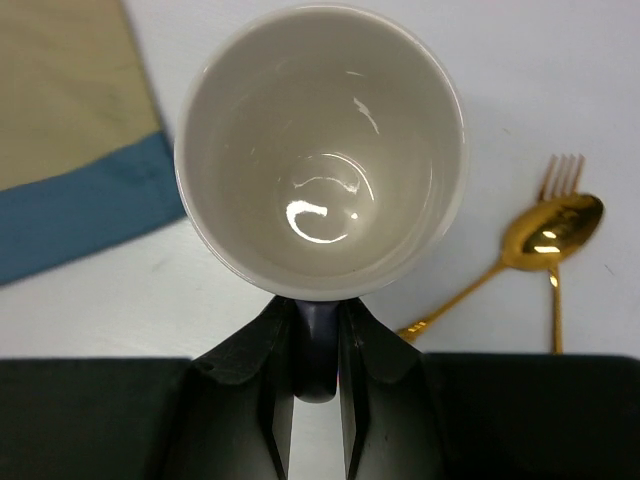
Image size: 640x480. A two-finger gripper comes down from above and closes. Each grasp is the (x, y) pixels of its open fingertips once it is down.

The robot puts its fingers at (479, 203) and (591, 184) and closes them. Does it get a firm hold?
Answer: No

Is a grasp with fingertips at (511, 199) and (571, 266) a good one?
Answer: Yes

